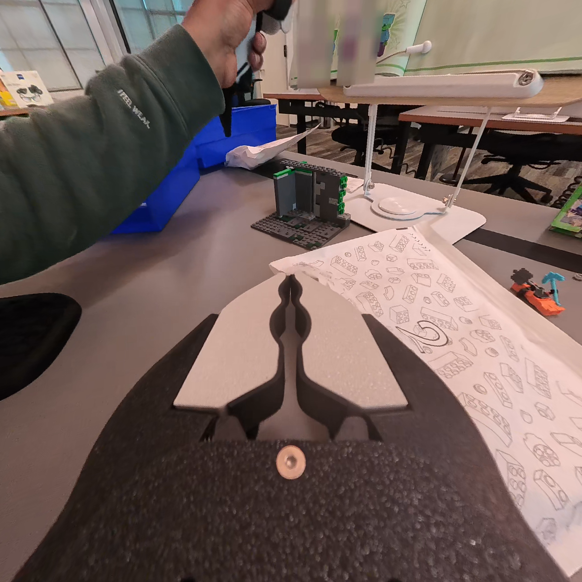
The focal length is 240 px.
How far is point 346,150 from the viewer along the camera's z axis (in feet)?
11.216

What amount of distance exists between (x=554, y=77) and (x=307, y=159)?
20.20 inches

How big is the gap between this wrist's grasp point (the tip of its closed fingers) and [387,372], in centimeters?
8.4

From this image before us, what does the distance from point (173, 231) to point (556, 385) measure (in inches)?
18.66

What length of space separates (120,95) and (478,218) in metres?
0.482

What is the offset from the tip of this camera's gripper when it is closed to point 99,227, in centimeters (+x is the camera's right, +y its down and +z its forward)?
(-20.4, -5.9, 11.6)

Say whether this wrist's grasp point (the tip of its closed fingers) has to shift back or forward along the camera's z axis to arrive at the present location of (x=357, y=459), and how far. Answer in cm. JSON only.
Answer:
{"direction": "back", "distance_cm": 9.4}

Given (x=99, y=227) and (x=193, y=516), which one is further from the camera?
(x=99, y=227)

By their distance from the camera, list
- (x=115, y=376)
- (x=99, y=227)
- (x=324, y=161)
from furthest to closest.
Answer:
(x=324, y=161)
(x=99, y=227)
(x=115, y=376)

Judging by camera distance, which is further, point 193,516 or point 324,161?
point 324,161

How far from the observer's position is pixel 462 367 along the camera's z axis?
0.170m

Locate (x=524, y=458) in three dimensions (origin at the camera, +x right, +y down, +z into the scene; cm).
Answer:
(12.5, 8.9, 13.0)

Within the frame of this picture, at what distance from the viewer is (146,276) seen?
12.38 inches

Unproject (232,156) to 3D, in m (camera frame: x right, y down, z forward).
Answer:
(-0.144, -0.332, 0.605)

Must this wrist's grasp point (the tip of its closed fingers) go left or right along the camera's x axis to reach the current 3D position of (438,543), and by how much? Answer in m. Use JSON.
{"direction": "right", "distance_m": 0.024}

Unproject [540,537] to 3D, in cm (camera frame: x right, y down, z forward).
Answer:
(11.8, 11.7, 11.6)

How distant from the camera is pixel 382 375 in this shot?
72 millimetres

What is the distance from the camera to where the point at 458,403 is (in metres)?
0.064

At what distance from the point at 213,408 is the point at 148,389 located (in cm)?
2.0

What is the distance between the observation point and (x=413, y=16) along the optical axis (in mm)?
276

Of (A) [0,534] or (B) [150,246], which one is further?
(B) [150,246]

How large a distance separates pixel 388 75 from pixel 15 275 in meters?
0.468

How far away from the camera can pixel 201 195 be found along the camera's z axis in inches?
20.18

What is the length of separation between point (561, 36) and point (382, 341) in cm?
36.0

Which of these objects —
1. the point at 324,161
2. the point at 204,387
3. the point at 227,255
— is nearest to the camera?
the point at 204,387

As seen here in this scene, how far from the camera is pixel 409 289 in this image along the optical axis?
0.225 meters

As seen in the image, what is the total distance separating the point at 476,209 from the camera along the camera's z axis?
1.349ft
